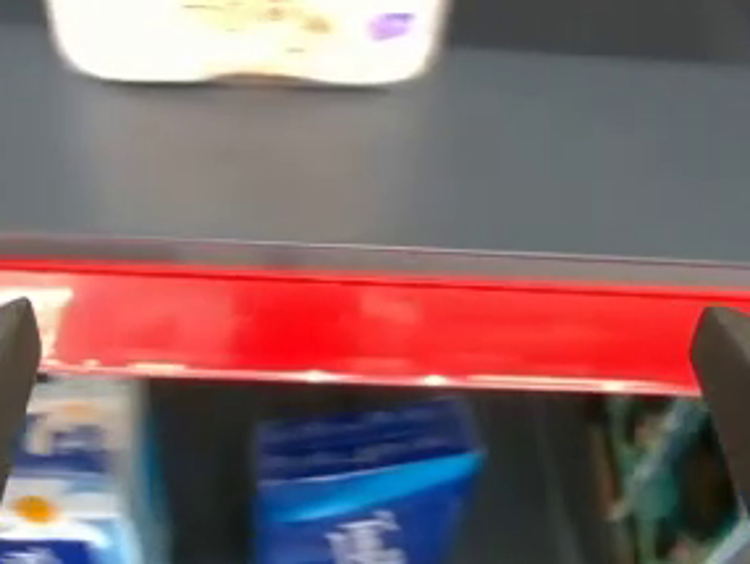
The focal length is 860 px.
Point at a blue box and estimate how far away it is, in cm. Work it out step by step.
Location: (365, 476)
Edges: (257, 509), (472, 478)
Size in the image = sqrt((472 - 257)**2 + (509 - 478)**2) = 217 px
Physical size ~ 14.2 cm
Distance from the camera = focal length * physical size / size in the image = 860 * 14.2 / 217 = 56.3 cm
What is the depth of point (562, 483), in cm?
70.1
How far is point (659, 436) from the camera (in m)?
0.588
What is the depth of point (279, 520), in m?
0.546
